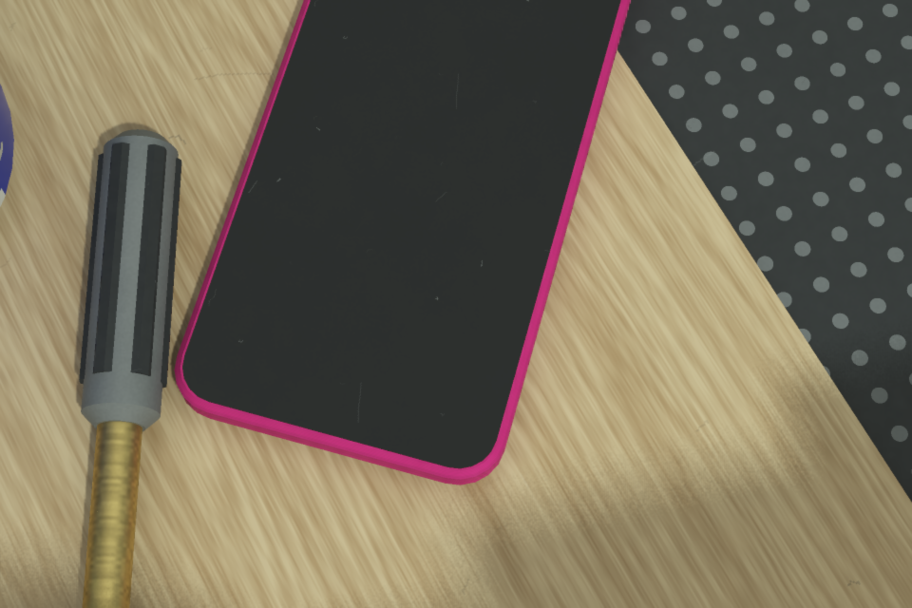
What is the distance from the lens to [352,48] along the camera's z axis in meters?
0.401

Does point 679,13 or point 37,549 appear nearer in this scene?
point 37,549

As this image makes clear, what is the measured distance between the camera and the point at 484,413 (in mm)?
370

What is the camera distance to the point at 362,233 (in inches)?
15.13

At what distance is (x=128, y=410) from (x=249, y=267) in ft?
0.143

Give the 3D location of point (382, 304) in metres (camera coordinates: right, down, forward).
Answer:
(-0.016, 0.000, 0.378)

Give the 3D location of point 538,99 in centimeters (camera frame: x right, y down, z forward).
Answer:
(1.9, -4.8, 39.6)

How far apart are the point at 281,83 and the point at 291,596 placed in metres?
0.120

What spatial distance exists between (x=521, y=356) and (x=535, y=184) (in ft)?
0.137

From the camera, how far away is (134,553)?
36.7cm

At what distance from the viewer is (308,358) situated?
0.374 m

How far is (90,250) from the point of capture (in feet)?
1.244

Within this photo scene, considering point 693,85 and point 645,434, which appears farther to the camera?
point 693,85

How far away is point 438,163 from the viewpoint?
0.390 m

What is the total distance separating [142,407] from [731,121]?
154mm

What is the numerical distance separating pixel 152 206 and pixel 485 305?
0.254 ft

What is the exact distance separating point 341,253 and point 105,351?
57 millimetres

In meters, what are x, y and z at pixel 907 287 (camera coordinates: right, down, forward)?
(0.104, -0.004, 0.390)

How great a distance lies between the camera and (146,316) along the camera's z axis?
36.8 cm

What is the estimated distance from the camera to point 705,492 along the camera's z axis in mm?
372
